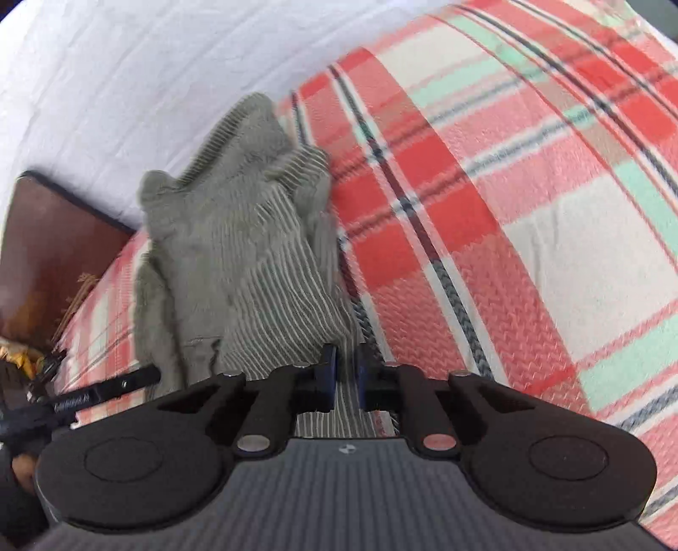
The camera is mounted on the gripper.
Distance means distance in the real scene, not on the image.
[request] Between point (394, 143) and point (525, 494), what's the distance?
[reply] I'd say 20.9 cm.
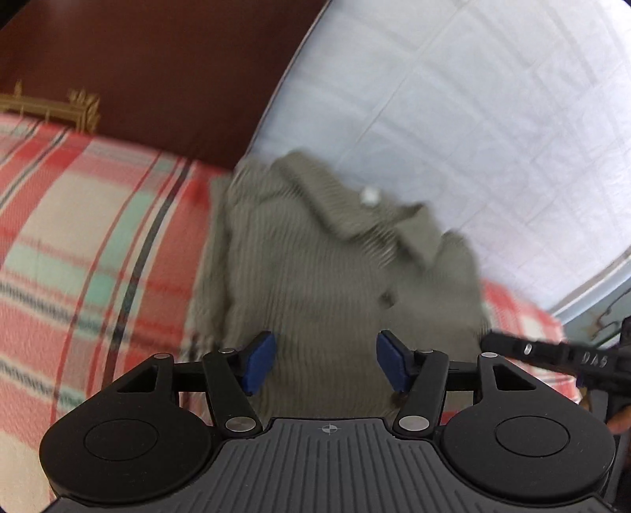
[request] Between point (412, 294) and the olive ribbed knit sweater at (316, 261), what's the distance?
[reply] I'd say 8.3 cm.
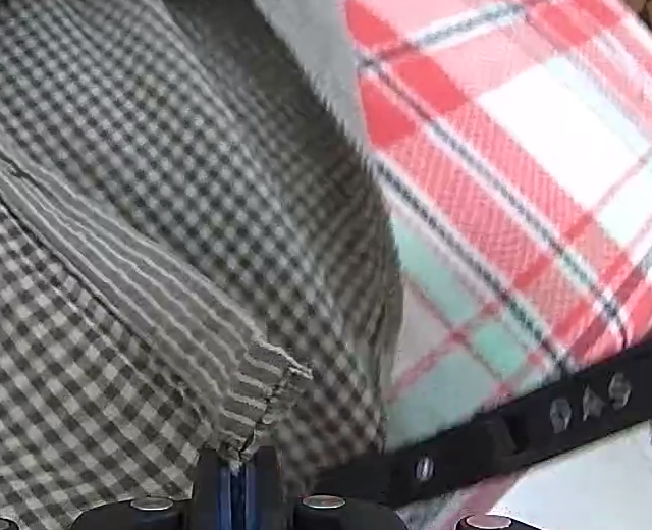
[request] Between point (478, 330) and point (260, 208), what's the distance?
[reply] I'd say 10.0 cm.
